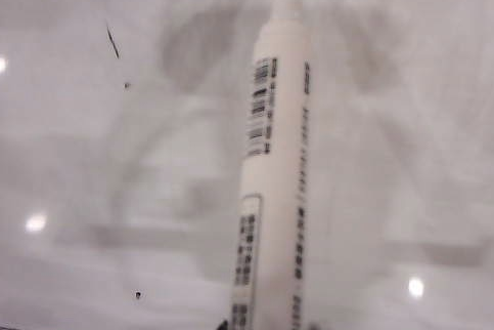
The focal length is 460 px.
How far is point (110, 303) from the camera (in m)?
0.258
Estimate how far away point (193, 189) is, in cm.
19.7
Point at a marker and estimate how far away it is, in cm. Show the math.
Position in the image: (273, 178)
Opposite edges: (241, 182), (306, 183)
Size in pixels = √((306 - 241)² + (183 - 182)²) = 65 px
Physical size ≈ 1.4 cm
Depth = focal length × physical size / size in pixels = 460 × 1.4 / 65 = 9.9 cm
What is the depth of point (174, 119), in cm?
17.4
